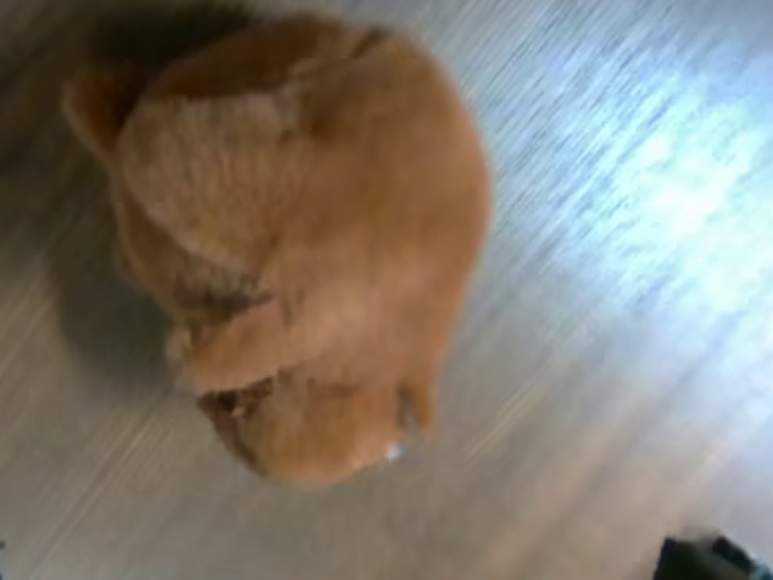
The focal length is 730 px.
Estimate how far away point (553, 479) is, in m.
0.28
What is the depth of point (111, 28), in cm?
19.0
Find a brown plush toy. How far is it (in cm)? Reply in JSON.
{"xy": [288, 149], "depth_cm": 13.4}
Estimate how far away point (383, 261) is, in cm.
15.0
